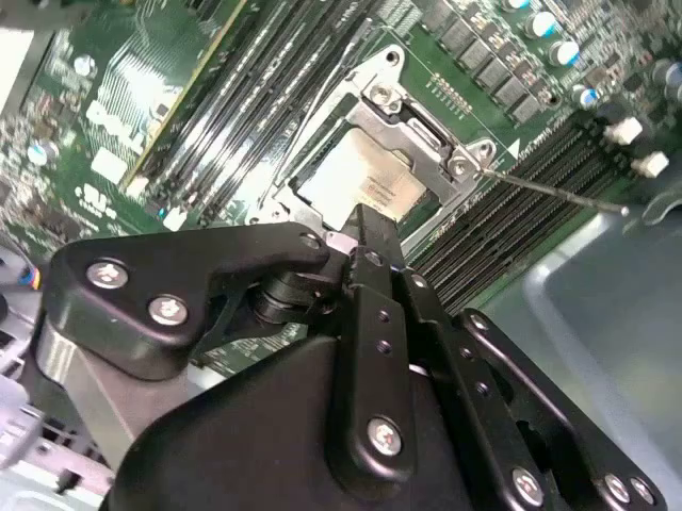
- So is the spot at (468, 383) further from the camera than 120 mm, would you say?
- nope
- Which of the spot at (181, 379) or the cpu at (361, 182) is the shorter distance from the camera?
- the spot at (181, 379)
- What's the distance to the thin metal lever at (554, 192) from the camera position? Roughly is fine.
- approx. 191 mm
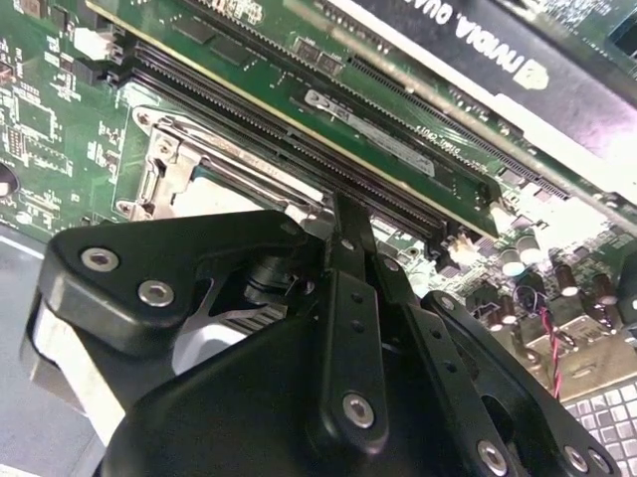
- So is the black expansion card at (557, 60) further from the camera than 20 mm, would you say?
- yep
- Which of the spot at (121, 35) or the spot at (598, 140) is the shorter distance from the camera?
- the spot at (598, 140)
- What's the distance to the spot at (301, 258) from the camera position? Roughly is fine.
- approx. 120 mm
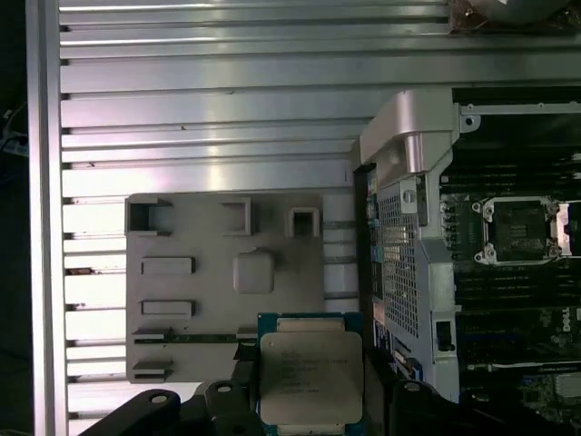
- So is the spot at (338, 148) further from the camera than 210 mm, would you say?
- yep
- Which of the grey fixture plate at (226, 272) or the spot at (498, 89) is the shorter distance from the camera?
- the spot at (498, 89)
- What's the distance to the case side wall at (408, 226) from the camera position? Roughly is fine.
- approx. 277 mm
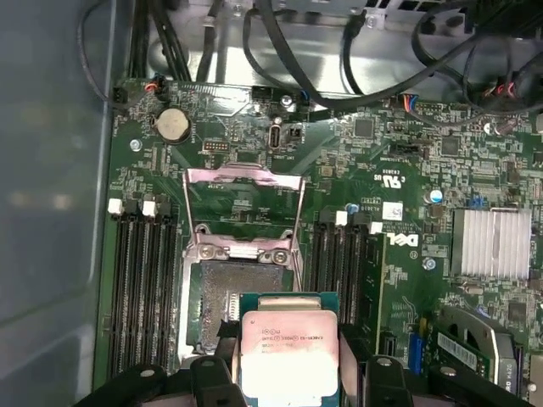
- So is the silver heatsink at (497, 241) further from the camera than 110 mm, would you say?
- yep
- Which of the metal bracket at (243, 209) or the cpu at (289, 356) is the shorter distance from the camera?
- the cpu
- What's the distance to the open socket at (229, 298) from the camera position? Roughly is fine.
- approx. 213 mm
